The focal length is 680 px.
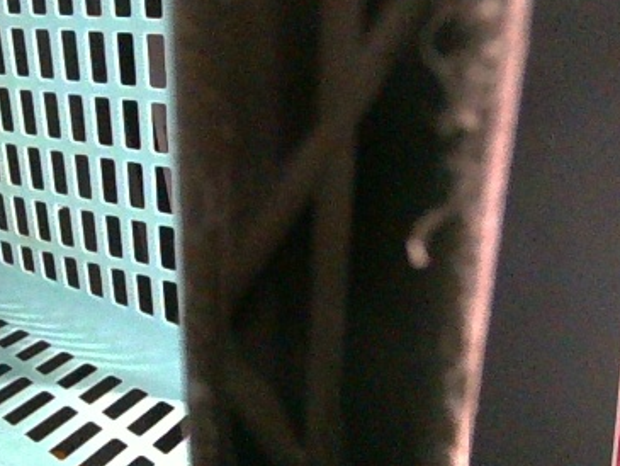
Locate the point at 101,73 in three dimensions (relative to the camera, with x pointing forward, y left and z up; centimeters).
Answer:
(28.3, 9.0, 6.8)

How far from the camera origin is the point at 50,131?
29.9 centimetres

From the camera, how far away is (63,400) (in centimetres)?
28.9

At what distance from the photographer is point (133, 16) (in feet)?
0.86

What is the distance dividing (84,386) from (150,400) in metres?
0.03

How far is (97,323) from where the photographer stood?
321 millimetres

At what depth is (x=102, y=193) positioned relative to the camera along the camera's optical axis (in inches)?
11.85

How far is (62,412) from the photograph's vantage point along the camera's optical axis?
0.28 metres

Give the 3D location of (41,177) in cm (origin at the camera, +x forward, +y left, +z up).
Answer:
(31.0, 12.8, 2.6)

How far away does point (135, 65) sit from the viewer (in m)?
0.27

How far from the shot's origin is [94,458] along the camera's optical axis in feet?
0.86

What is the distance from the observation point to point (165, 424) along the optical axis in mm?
284

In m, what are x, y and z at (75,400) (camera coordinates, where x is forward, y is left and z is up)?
(0.290, 0.104, -0.074)

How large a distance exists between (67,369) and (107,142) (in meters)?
0.11
